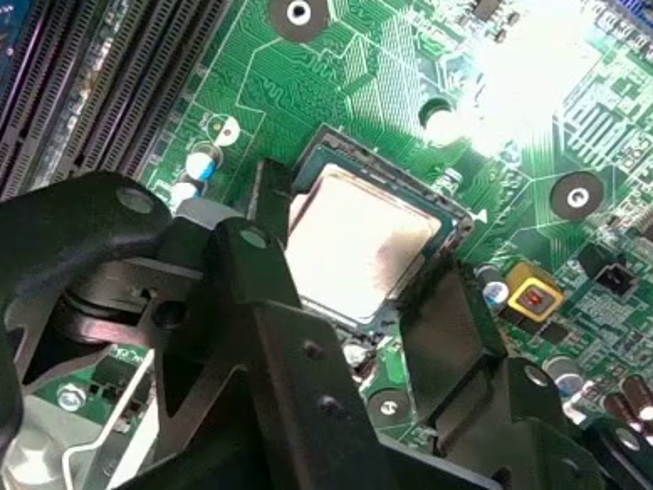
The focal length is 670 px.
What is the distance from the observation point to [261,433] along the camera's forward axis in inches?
3.04

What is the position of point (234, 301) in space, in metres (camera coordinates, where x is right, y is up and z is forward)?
(-0.014, -0.008, 0.097)

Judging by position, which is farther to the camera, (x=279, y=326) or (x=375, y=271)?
(x=375, y=271)

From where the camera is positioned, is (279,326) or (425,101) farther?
(425,101)

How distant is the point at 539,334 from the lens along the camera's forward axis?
175mm

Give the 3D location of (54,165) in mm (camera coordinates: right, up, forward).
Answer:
(-60, 18, 147)

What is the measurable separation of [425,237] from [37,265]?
0.093 meters

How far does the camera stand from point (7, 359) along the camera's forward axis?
6.9 cm

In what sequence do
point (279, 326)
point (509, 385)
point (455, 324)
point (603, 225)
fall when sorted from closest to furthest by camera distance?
point (279, 326) → point (509, 385) → point (455, 324) → point (603, 225)

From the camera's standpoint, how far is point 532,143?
0.493 ft

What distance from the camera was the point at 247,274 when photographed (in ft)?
0.335

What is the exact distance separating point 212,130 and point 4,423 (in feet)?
0.315

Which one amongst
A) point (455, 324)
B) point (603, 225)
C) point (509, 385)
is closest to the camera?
point (509, 385)

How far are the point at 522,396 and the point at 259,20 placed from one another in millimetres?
89

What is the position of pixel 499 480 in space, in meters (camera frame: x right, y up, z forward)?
(0.026, -0.036, 0.099)

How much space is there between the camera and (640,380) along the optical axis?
180 mm

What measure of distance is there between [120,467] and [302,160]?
3.57 inches

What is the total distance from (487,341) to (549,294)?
41 millimetres

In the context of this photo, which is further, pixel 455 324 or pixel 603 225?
pixel 603 225

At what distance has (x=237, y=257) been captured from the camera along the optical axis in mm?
105

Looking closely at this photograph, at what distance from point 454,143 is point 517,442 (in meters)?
0.072

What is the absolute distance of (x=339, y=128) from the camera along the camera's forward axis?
14.8 centimetres

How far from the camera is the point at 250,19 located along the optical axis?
0.137 m
